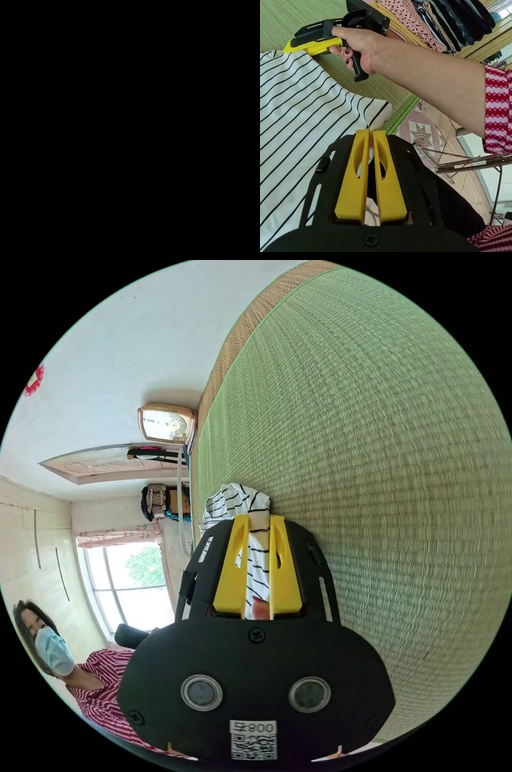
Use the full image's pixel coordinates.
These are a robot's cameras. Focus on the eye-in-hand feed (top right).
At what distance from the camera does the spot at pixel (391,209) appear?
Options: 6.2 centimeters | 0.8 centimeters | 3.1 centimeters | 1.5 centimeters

6.2 centimeters

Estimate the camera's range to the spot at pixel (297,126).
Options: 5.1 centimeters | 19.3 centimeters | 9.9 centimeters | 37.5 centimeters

19.3 centimeters

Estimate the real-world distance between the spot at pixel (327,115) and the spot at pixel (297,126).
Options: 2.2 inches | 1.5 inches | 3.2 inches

2.2 inches

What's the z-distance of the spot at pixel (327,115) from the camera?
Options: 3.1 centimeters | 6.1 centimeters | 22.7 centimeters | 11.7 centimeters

22.7 centimeters

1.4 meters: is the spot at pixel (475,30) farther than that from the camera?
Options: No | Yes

No

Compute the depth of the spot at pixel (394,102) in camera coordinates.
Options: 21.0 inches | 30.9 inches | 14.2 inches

14.2 inches

